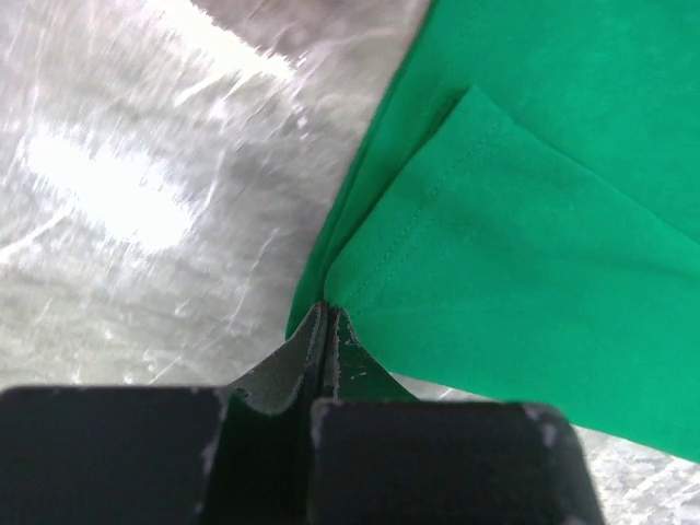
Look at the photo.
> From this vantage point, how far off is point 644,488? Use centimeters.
25.6 cm
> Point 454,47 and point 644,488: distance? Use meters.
0.277 m
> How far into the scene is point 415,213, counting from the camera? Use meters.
0.161 m
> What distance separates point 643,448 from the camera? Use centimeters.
24.3 cm
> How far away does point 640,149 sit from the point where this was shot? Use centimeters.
17.0 cm
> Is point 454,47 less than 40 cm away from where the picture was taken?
yes
